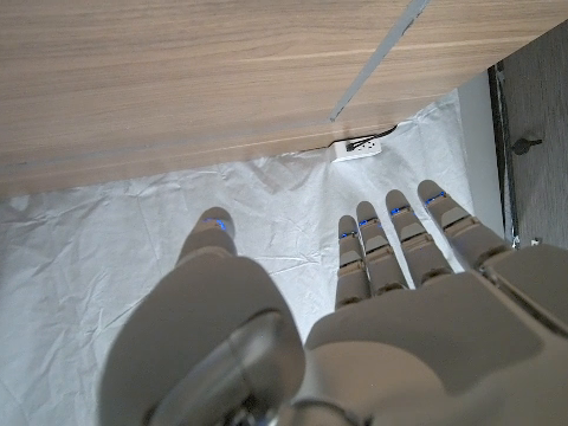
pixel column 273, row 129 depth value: 20.8 inches
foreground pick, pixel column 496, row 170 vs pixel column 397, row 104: pixel column 397, row 104
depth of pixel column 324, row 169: 31.3 inches
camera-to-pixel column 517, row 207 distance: 59.1 inches
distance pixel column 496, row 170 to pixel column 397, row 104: 65.1 inches
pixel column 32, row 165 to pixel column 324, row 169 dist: 24.2 inches
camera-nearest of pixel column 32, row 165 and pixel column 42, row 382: pixel column 32, row 165
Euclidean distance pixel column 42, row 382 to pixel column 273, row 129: 33.2 inches
